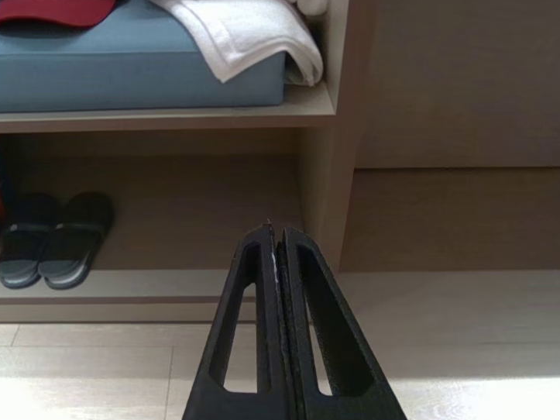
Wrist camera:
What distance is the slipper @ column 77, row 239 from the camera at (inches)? It's 39.6 inches away.
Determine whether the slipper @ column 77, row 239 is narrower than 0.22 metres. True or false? True.
